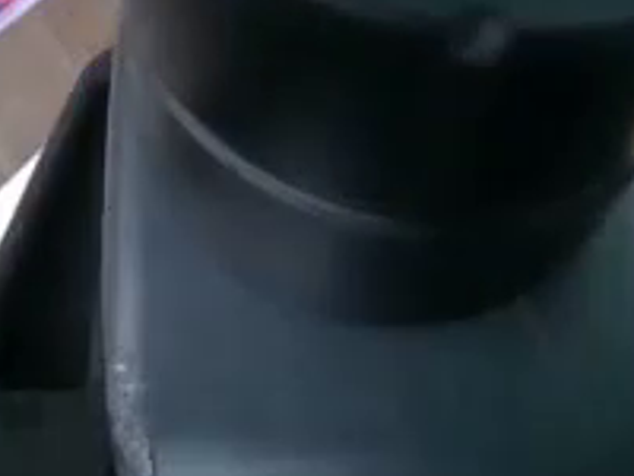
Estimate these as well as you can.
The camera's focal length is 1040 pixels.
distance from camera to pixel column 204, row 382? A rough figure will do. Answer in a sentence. The scene depth at pixel column 204, row 382 is 3 inches.
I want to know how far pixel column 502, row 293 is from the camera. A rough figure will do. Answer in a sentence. From the viewpoint of this photo, pixel column 502, row 293 is 3 inches away.
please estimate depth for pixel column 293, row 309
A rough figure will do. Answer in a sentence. The depth of pixel column 293, row 309 is 3 inches.
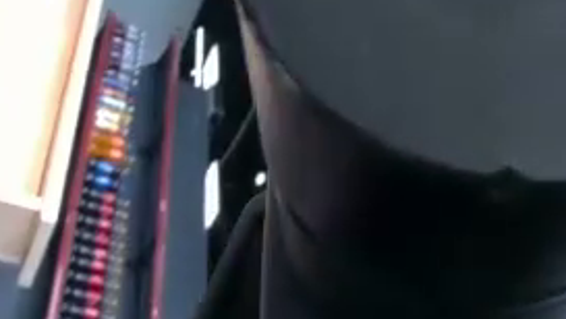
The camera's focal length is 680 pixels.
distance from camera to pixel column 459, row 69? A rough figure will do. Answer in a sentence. The scene depth at pixel column 459, row 69 is 2 inches.
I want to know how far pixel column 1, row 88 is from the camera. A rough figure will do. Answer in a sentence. From the viewpoint of this photo, pixel column 1, row 88 is 47 inches away.
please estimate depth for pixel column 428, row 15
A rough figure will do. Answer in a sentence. The depth of pixel column 428, row 15 is 2 inches.
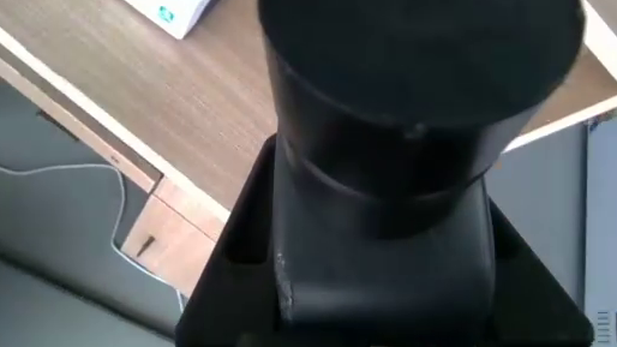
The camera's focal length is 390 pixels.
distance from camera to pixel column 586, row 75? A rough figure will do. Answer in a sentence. The scene depth at pixel column 586, row 75 is 20 inches.
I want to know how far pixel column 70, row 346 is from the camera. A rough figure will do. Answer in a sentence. From the viewpoint of this photo, pixel column 70, row 346 is 35 inches away.
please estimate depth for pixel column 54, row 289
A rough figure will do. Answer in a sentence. The depth of pixel column 54, row 289 is 35 inches.
